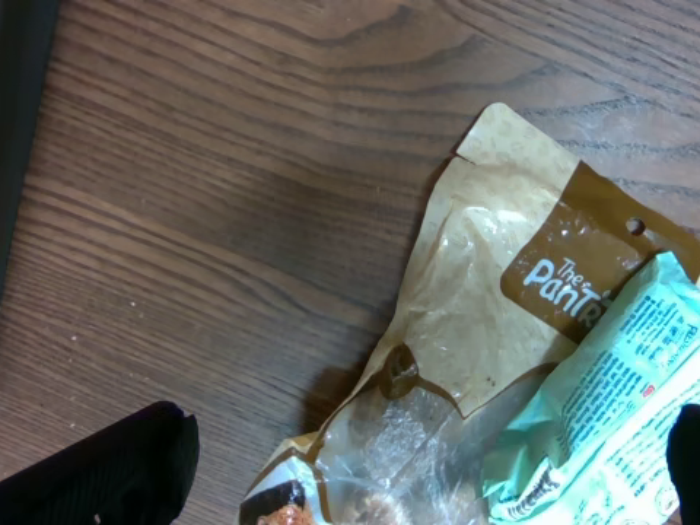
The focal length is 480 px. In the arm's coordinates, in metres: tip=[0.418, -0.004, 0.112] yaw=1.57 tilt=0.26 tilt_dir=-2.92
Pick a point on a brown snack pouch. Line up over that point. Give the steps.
Brown snack pouch: pixel (533, 292)
Where the gripper would land: (427, 303)
Gap right in the image ≈ 0.041 m
Gap up in the image ≈ 0.003 m
Image right, in the arm's axes = (cos(yaw), sin(yaw)) = (cos(1.57), sin(1.57)) = (0.001, 1.000)
Image up, in the arm's axes = (-sin(yaw), cos(yaw)) = (-1.000, 0.001)
Move = gap right · image right + gap up · image up = 0.041 · (0.001, 1.000) + 0.003 · (-1.000, 0.001) = (-0.003, 0.041) m
Target = tip + move = (0.418, -0.004) + (-0.003, 0.041) = (0.415, 0.037) m
Distance to move = √((-0.003)² + 0.041²) = 0.041 m
Lined up to begin with (within 0.02 m)? 0.041 ≥ 0.02, so no
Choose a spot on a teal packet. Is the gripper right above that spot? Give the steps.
Teal packet: pixel (648, 394)
Where the gripper would land: (427, 303)
Gap right in the image ≈ 0.081 m
Gap up in the image ≈ -0.029 m
Image right, in the arm's axes = (cos(yaw), sin(yaw)) = (cos(1.57), sin(1.57)) = (0.001, 1.000)
Image up, in the arm's axes = (-sin(yaw), cos(yaw)) = (-1.000, 0.001)
Move = gap right · image right + gap up · image up = 0.081 · (0.001, 1.000) + (-0.029) · (-1.000, 0.001) = (0.029, 0.081) m
Target = tip + move = (0.418, -0.004) + (0.029, 0.081) = (0.447, 0.077) m
Distance to move = √(0.029² + 0.081²) = 0.086 m
Lined up (within 0.02 m)? 0.086 ≥ 0.02, so no
